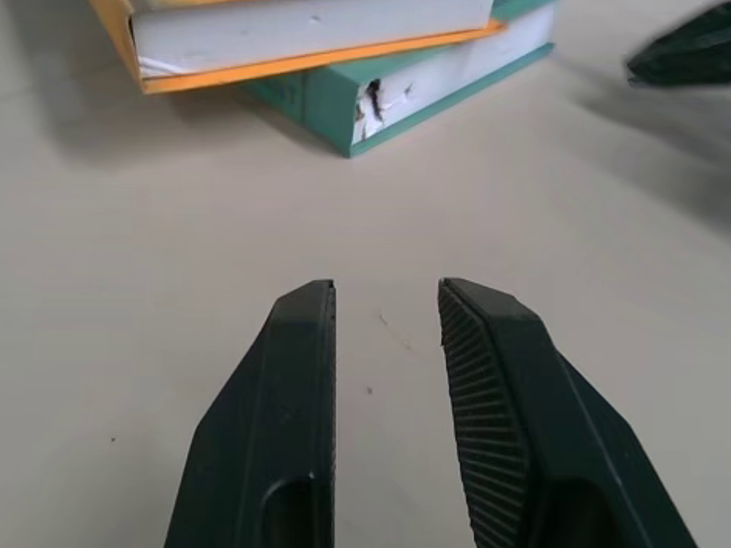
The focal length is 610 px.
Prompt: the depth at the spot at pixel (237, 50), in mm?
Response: 197 mm.

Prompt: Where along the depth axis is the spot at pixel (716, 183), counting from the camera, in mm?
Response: 254 mm.

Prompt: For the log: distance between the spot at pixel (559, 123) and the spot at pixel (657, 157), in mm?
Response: 43 mm.

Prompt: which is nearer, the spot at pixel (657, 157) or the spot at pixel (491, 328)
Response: The spot at pixel (491, 328).

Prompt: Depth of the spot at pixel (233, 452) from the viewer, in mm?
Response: 62 mm.

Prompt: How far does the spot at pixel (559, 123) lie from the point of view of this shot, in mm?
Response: 273 mm.

